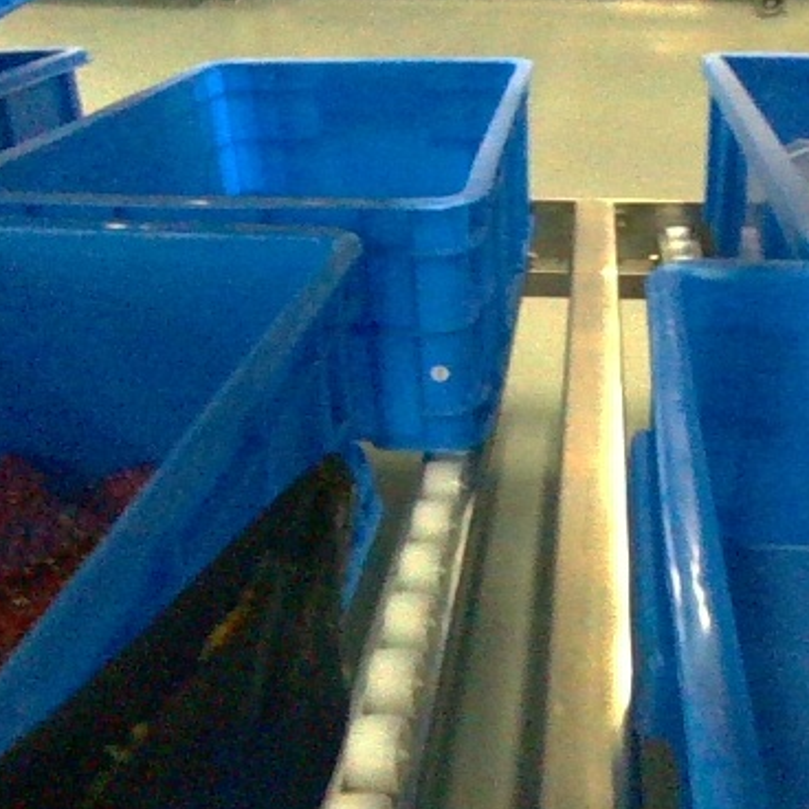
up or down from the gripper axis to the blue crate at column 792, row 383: Down
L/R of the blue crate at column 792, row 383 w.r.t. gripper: Right
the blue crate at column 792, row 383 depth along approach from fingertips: 0.265 m
